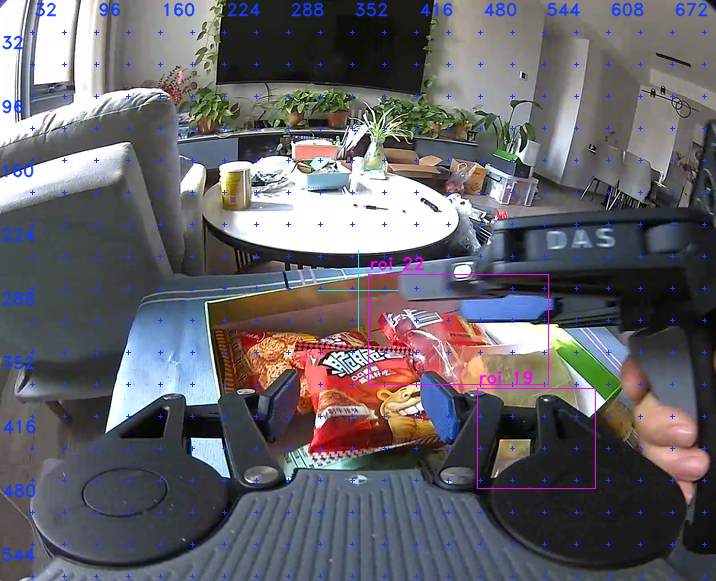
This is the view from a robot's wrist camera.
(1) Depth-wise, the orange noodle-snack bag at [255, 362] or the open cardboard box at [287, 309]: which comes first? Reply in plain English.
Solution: The closer one is the orange noodle-snack bag.
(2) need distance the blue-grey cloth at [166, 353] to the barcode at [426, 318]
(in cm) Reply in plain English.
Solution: Close to 23.7 cm.
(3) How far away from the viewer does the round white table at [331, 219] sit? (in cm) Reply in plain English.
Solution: Close to 79.2 cm.
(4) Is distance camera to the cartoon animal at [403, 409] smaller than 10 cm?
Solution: No.
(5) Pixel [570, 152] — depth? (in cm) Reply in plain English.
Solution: Roughly 321.4 cm.
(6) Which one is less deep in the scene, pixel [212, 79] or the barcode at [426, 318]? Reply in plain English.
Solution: The barcode at [426, 318] is nearer.
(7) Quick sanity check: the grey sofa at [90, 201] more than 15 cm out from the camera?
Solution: Yes.
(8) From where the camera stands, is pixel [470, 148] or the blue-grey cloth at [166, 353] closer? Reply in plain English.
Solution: The blue-grey cloth at [166, 353] is in front.
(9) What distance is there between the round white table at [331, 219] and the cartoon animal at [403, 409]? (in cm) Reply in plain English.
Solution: Close to 67.2 cm.
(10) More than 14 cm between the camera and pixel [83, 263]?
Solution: Yes.
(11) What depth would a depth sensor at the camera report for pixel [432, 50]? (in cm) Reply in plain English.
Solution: It's roughly 212.8 cm from the lens.
